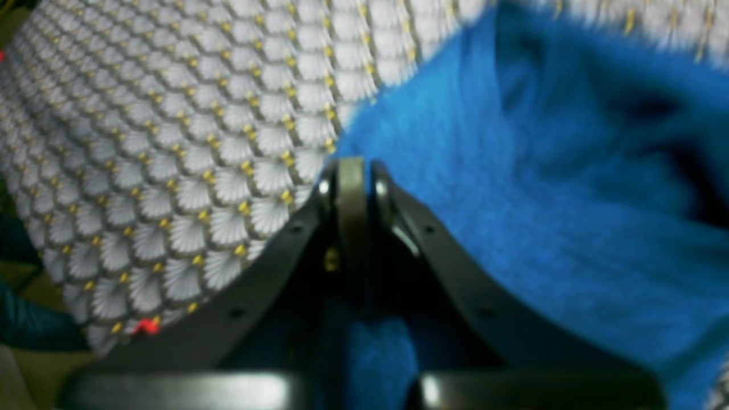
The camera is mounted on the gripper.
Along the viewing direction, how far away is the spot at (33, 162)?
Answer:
255mm.
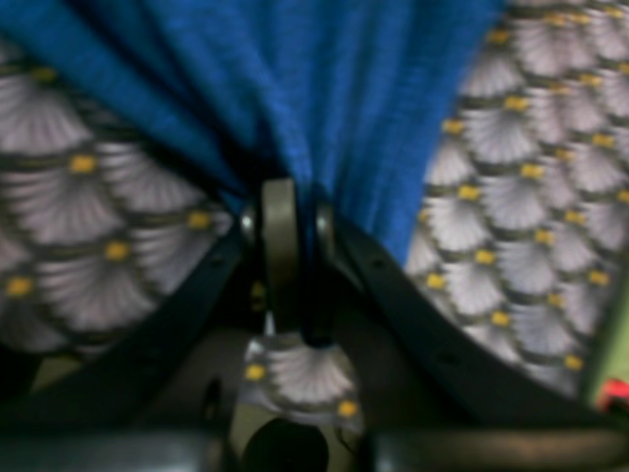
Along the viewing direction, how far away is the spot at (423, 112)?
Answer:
128mm.
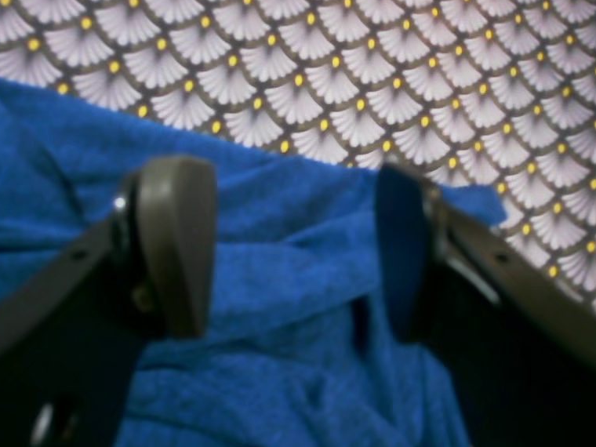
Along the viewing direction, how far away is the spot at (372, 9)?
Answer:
258mm.
